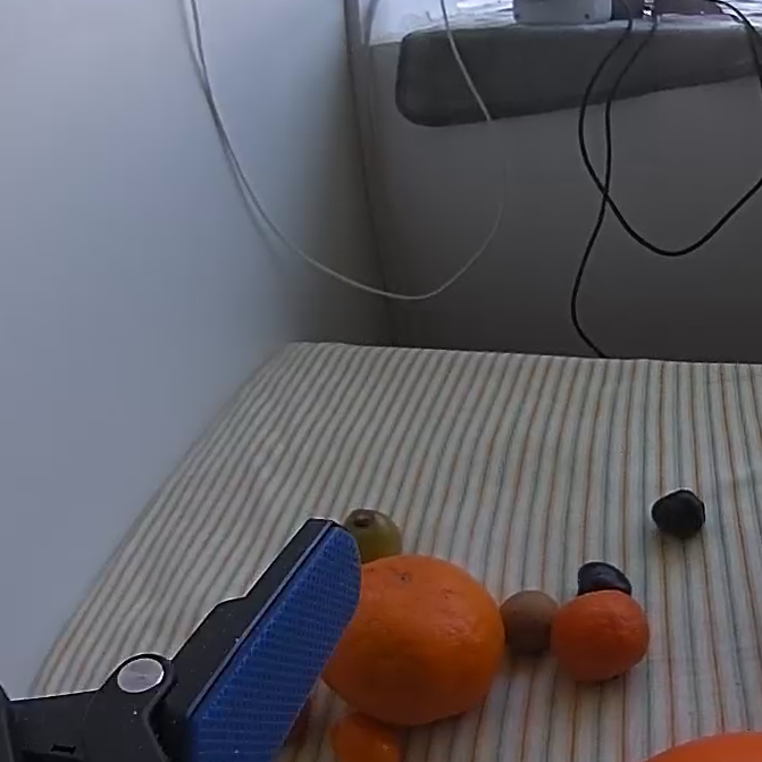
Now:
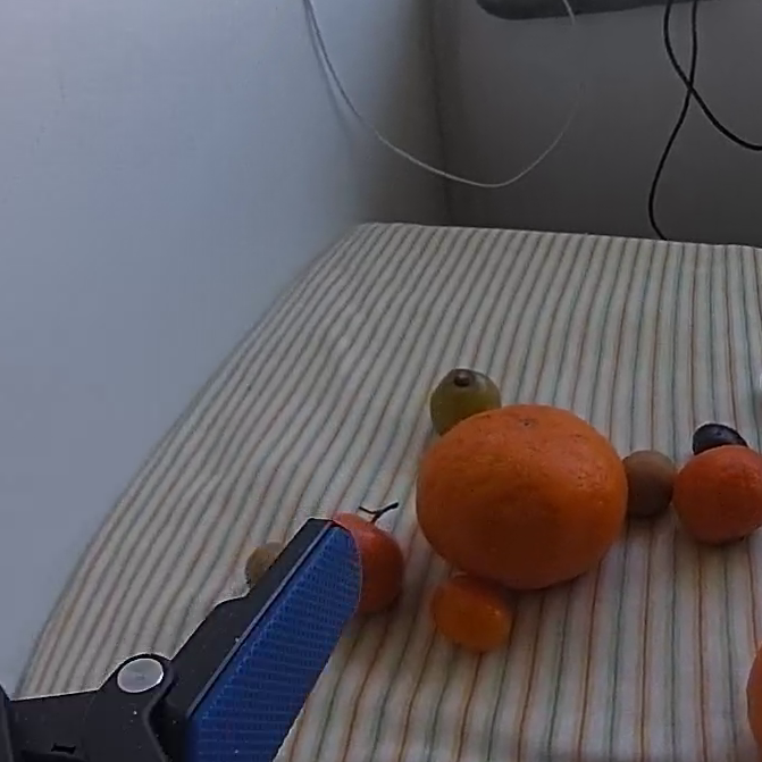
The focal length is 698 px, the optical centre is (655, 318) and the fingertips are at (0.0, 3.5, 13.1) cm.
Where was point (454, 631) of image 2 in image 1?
[350, 761]
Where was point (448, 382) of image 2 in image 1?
[351, 520]
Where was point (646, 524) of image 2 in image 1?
[530, 660]
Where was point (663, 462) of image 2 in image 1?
[545, 603]
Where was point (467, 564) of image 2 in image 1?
[358, 705]
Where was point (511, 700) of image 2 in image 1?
out of view
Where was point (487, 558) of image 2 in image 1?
[373, 701]
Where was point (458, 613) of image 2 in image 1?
[352, 746]
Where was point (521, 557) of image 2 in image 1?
[401, 701]
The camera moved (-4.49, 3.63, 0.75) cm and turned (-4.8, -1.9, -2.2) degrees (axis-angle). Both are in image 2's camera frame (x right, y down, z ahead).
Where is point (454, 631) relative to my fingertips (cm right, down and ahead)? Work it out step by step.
In image 1: (350, 761)
Lens distortion: too large to triangulate
Estimated depth ≈ 20.8 cm
Right of the camera ≈ -6.7 cm
Down from the camera ≈ 10.4 cm
From the fingertips = (right, down, depth) - fingertips = (-6.7, 10.4, 20.8) - (0.0, 3.5, 13.1) = (-6.7, 6.9, 7.7) cm
Would closing now pinch that exact spot? no
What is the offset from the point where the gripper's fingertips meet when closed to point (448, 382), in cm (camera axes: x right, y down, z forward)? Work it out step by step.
In image 1: (351, 520)
Lens distortion: too large to triangulate
Estimated depth ≈ 29.5 cm
Right of the camera ≈ -9.1 cm
Down from the camera ≈ 2.8 cm
From the fingertips = (right, down, depth) - fingertips = (-9.1, 2.8, 29.5) - (0.0, 3.5, 13.1) = (-9.1, -0.7, 16.4) cm
Would closing now pinch that exact spot? no
